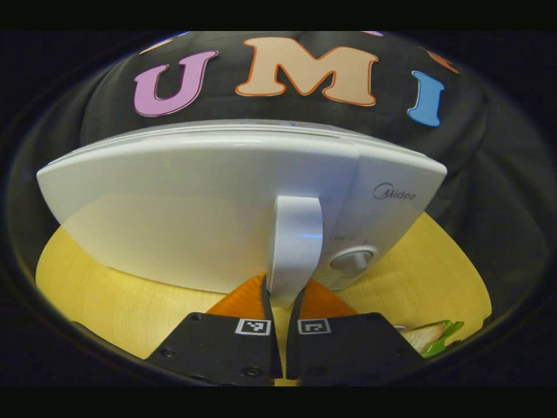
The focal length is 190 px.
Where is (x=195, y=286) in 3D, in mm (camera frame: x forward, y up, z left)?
(197, -110, 105)

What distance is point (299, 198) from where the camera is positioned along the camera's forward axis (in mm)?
99

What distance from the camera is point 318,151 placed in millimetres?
83

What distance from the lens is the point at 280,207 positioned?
0.094m

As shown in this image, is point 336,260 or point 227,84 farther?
point 227,84

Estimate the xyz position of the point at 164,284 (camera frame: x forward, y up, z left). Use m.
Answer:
(0.210, -0.122, 0.166)

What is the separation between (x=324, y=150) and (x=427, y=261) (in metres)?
0.387

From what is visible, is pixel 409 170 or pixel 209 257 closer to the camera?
pixel 409 170

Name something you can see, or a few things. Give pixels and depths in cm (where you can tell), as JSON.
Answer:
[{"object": "sandwich", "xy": [432, 335]}, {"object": "white microwave", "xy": [213, 191], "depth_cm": 9.9}, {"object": "dial", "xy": [354, 259], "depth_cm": 14.0}, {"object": "upright white door handle", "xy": [295, 238], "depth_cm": 8.6}]

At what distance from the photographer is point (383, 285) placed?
0.803 feet

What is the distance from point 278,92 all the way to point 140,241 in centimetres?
44.7

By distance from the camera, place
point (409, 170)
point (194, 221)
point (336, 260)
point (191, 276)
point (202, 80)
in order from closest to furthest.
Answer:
point (409, 170)
point (194, 221)
point (336, 260)
point (191, 276)
point (202, 80)

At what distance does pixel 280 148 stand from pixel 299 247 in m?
0.054

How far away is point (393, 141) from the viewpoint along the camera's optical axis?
44.6 centimetres

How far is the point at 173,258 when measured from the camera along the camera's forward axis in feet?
0.493

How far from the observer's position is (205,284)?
19.0 cm

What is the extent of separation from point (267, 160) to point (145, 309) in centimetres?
27.4

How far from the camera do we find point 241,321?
2.90 inches
